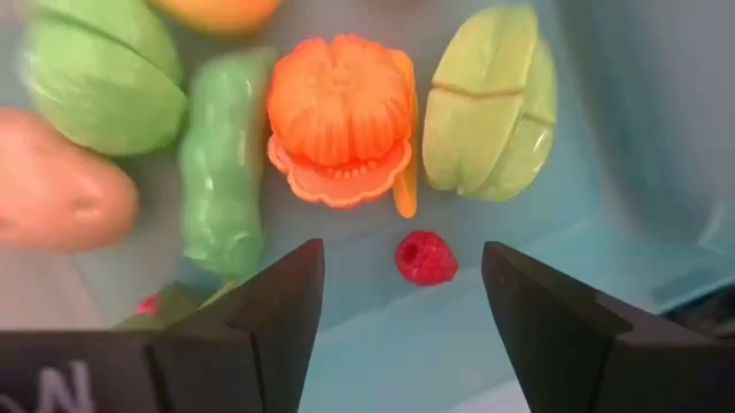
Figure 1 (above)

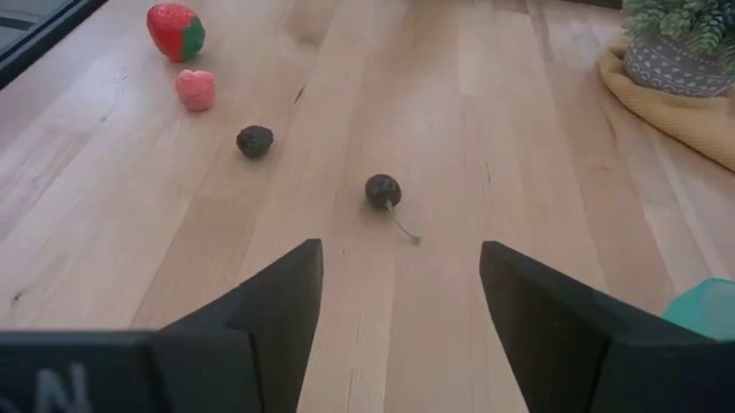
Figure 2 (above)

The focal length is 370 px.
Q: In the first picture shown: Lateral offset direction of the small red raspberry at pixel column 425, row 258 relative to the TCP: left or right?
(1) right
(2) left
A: (1) right
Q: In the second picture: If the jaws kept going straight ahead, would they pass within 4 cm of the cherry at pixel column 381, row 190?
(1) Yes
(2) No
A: (1) Yes
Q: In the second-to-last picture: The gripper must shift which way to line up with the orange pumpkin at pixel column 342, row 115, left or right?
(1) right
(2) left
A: (2) left
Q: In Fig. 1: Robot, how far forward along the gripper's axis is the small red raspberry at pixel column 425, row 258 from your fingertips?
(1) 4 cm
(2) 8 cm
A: (1) 4 cm
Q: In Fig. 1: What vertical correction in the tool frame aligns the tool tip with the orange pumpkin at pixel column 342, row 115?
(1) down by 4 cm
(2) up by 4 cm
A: (2) up by 4 cm
